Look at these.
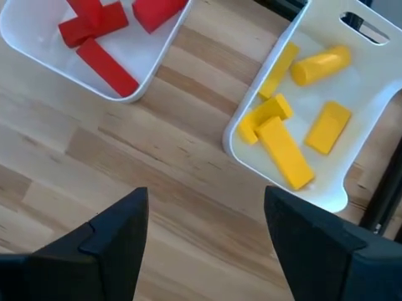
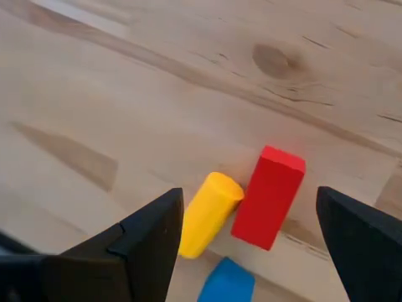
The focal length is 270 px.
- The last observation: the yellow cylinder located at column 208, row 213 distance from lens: 186 millimeters
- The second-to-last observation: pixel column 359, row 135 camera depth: 328 millimeters
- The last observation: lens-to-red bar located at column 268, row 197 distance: 169 millimeters
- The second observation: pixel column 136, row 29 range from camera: 203 millimeters
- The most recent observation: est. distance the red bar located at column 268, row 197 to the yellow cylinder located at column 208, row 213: 43 millimeters
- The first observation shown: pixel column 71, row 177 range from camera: 317 millimeters
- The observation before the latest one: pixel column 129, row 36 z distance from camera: 320 millimeters
